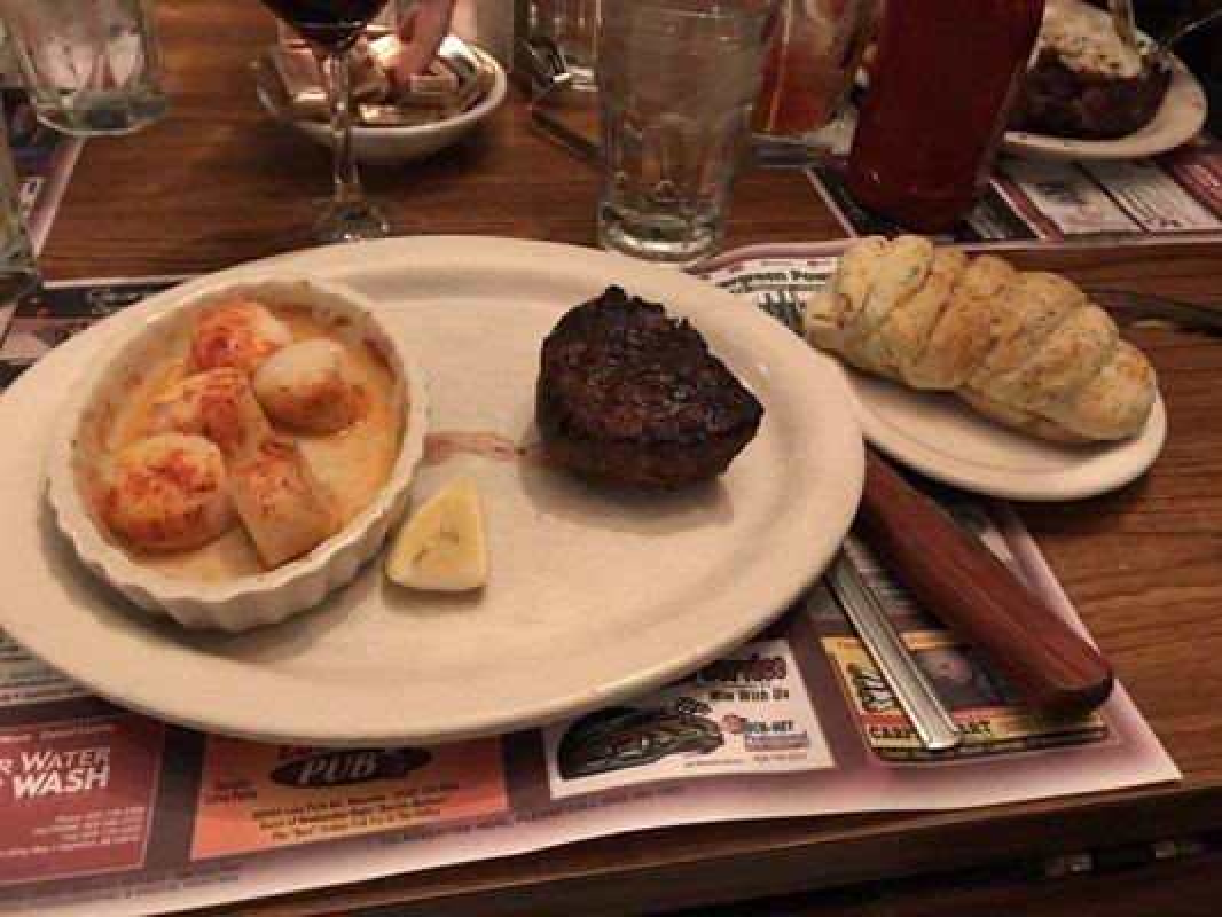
spatial distance the lemon wedge at x=443, y=542 to the broiled scallop at x=168, y=494 (cm) ... 9.3
the white dinner plate at x=993, y=445 distance from lens (cm) ... 61.6
the grilled filet mignon steak at x=638, y=395 to the white dinner plate at x=993, y=445 straight line (cm) ... 16.0
the grilled filet mignon steak at x=638, y=395 distance from viewpoint (cm) ... 55.4
